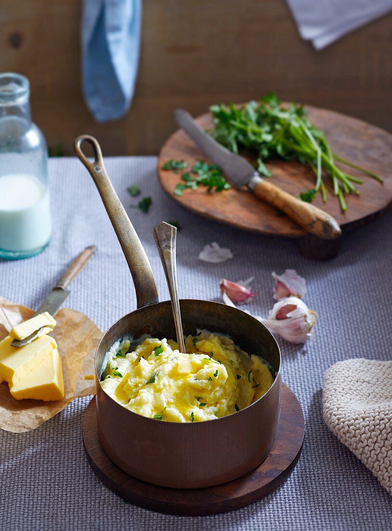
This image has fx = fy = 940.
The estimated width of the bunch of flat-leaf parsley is 107 millimetres.
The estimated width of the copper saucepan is 156 millimetres.
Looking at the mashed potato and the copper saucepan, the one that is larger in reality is the copper saucepan.
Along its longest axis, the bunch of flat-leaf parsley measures 252 millimetres.
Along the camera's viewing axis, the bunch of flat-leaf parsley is 1262 millimetres out.
